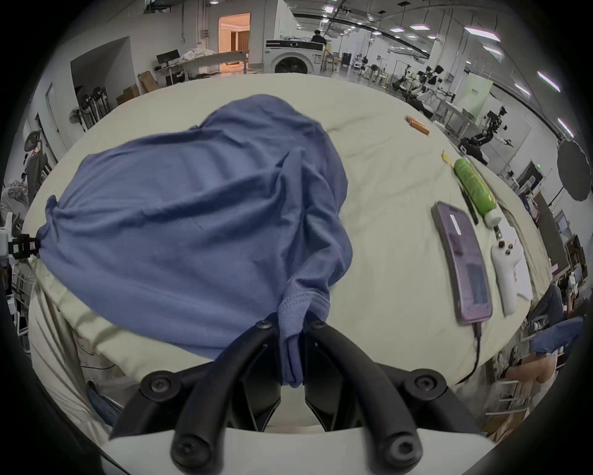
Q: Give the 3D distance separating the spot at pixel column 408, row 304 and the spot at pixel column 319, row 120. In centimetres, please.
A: Between the spot at pixel column 408, row 304 and the spot at pixel column 319, row 120, the distance is 33.7 centimetres.
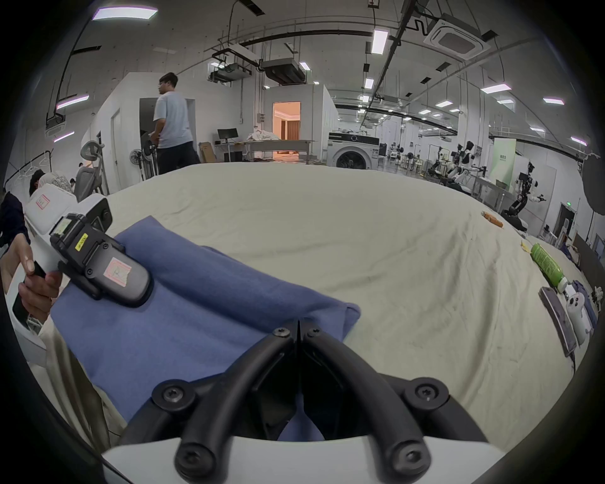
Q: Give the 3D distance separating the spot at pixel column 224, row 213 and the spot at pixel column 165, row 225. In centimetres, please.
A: Between the spot at pixel column 224, row 213 and the spot at pixel column 165, row 225, the distance is 12.9 centimetres.
